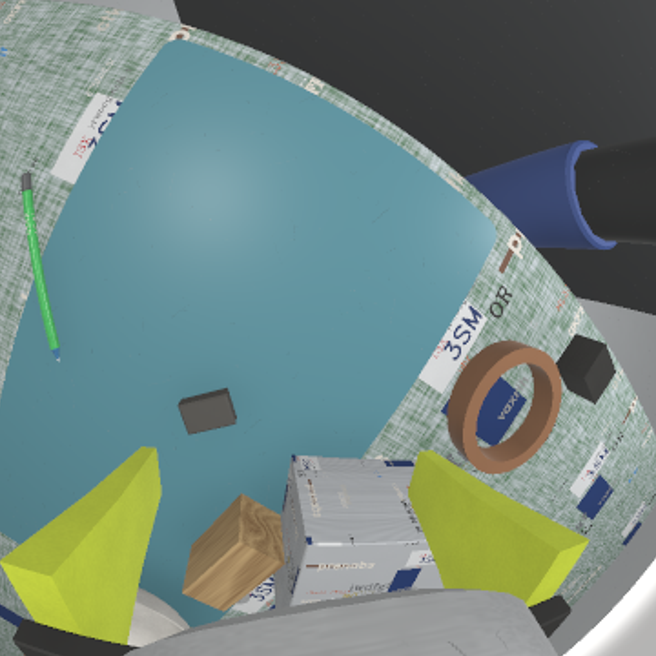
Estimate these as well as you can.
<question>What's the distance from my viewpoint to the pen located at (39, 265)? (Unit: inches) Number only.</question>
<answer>6.6</answer>
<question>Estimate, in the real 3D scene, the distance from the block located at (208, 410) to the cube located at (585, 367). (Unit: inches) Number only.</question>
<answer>11.0</answer>
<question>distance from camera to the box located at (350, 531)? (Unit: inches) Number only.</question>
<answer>6.2</answer>
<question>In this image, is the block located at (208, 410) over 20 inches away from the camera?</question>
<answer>No.</answer>
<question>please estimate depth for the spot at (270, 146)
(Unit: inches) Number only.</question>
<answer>7.5</answer>
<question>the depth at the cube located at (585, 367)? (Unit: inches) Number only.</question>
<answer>9.1</answer>
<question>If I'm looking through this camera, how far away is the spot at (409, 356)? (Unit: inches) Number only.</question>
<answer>9.0</answer>
